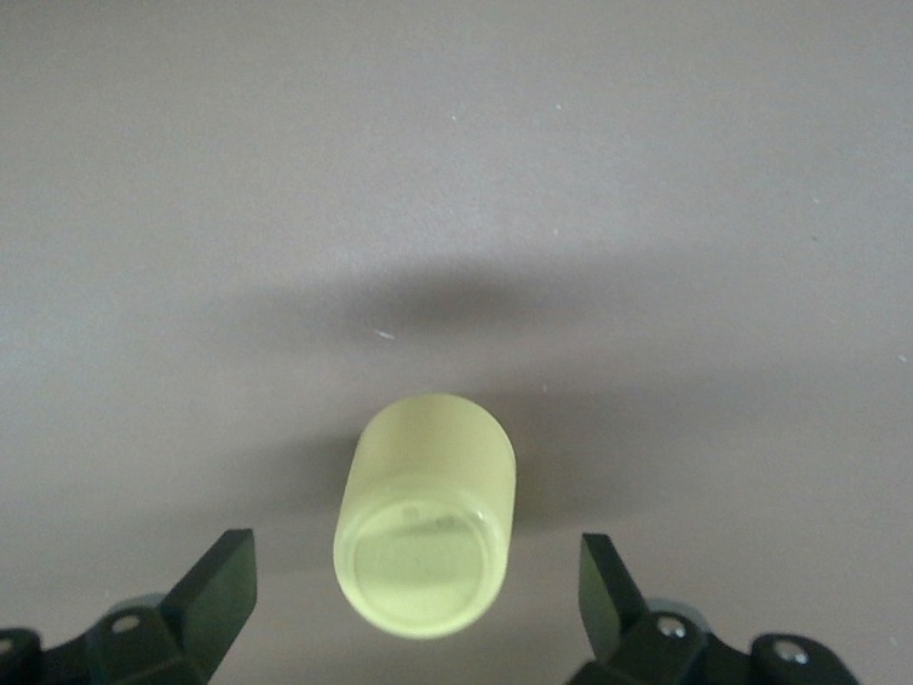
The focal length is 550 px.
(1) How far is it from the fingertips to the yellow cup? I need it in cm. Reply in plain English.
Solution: approx 0.9 centimeters
